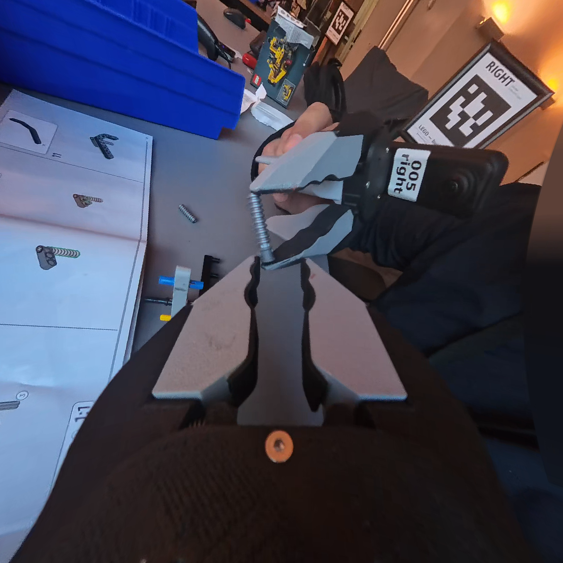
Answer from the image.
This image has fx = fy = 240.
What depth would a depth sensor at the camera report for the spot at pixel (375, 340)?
7.9 cm
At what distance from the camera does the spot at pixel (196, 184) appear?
30.9 cm
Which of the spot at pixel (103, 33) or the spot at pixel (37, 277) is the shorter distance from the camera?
the spot at pixel (37, 277)
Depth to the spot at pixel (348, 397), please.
6.4 cm
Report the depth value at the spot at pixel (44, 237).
15.7 cm
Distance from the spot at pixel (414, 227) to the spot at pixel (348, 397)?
35.3 cm
